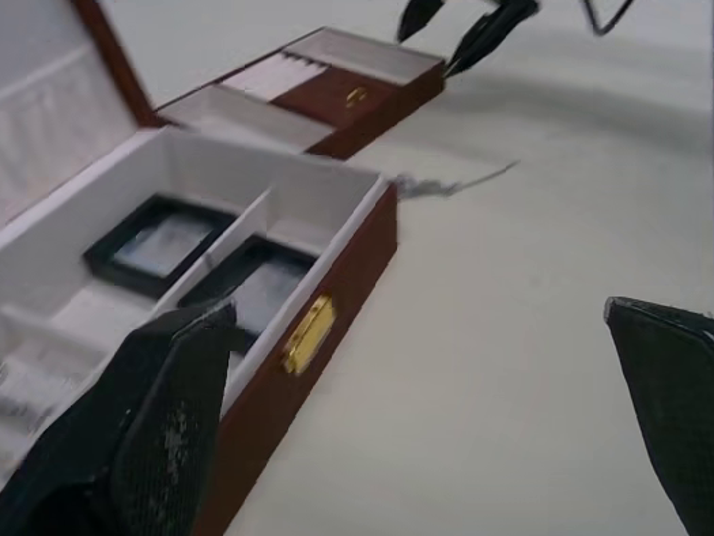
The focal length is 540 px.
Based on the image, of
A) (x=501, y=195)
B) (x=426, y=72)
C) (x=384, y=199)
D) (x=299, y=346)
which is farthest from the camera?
(x=426, y=72)

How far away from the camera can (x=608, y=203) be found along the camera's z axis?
13.90 inches

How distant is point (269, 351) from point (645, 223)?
258 mm

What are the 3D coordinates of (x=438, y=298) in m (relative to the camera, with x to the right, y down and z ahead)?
(0.047, 0.018, 0.309)

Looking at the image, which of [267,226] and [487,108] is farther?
[487,108]

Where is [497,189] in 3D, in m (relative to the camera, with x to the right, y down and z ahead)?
(0.099, -0.055, 0.375)

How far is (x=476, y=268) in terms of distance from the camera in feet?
1.059

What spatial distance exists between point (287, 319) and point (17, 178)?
18.7 cm

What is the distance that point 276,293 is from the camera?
0.318 m

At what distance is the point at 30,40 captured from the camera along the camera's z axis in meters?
0.298

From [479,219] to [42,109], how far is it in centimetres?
27.1

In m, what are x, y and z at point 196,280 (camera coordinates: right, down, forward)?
(-0.090, 0.007, 0.302)

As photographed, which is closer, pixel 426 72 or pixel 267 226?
pixel 267 226

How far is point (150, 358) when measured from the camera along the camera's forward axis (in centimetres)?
7.2

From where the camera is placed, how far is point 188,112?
0.464 metres

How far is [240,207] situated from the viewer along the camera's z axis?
36.9 centimetres

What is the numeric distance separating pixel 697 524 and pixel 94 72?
1.208ft

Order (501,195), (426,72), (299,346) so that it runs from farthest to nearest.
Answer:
(426,72)
(501,195)
(299,346)

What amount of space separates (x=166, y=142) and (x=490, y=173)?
0.745ft

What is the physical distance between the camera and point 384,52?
50.1 centimetres

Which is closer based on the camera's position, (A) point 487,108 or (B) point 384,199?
(B) point 384,199

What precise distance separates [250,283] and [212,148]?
95 mm

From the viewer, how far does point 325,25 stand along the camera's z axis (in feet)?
2.021
